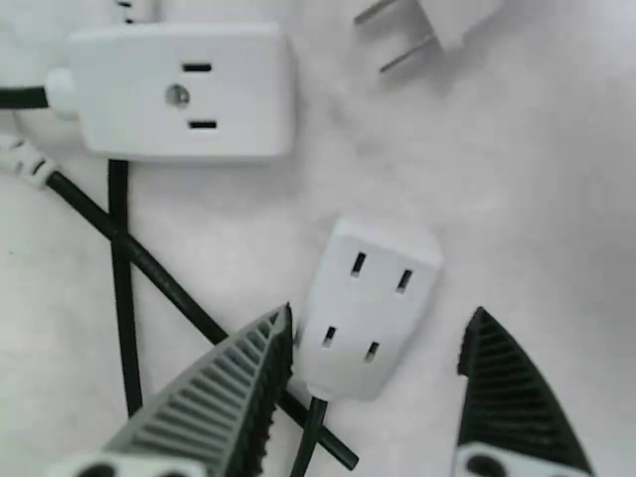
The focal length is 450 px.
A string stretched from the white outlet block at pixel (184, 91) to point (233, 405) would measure 66 mm.
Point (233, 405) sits 93 mm from the camera.
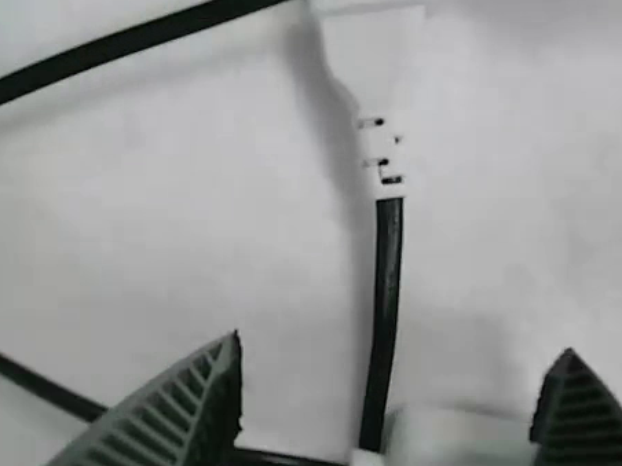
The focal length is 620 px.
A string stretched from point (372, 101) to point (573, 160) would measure 38 mm.
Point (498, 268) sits 121 mm from the camera.
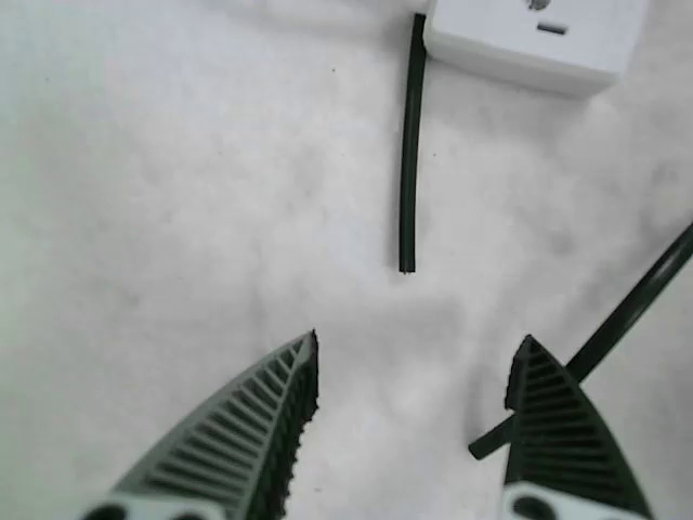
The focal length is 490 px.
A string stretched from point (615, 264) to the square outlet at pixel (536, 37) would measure 59 mm.
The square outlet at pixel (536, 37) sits 112 mm from the camera.
